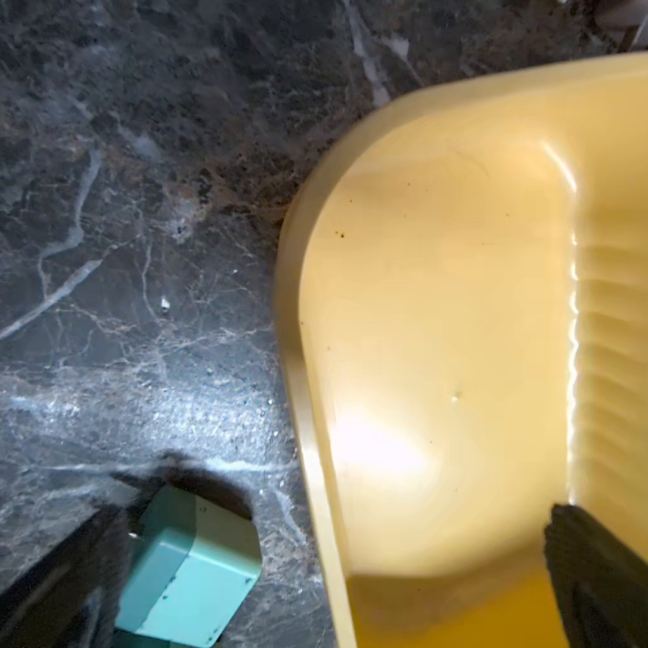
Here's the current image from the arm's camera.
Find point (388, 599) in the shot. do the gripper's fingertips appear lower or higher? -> higher
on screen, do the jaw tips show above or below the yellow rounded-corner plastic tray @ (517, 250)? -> below
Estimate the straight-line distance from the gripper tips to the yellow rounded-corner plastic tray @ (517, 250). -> 14.3 cm
